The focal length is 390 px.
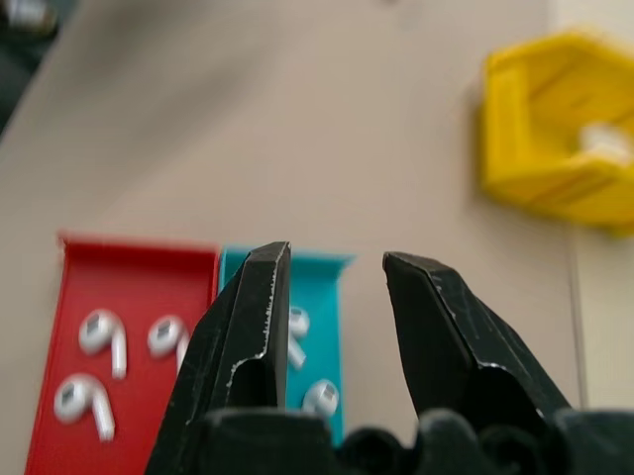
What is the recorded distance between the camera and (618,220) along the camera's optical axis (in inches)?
12.01

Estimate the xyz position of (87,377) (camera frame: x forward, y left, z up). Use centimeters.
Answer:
(18.3, 10.6, -6.7)

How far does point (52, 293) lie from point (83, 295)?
0.016 meters

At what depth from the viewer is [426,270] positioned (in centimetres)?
7.7

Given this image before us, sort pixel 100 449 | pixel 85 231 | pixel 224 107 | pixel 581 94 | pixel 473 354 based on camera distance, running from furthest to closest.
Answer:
pixel 581 94
pixel 224 107
pixel 85 231
pixel 100 449
pixel 473 354

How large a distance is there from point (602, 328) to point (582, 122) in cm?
17.9

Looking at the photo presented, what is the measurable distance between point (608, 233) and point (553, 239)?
0.215 ft

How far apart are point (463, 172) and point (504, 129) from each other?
0.139 ft

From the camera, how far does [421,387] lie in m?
0.077

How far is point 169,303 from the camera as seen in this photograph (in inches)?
8.03

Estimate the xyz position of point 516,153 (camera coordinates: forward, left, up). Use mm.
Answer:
(269, -142, 57)

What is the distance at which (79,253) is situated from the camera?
0.194m

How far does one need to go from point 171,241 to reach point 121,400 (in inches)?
3.31

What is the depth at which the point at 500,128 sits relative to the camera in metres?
0.285

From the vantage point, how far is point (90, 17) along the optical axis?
0.835ft

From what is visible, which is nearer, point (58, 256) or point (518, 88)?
point (58, 256)

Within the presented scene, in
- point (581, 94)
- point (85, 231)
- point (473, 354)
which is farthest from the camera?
point (581, 94)

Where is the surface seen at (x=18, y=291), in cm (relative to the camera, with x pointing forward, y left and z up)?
(18.9, 14.4, -2.7)

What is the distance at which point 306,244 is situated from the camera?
0.242 meters

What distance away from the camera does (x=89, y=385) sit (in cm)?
17.8

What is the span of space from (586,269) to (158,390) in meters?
0.323

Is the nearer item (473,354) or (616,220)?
(473,354)
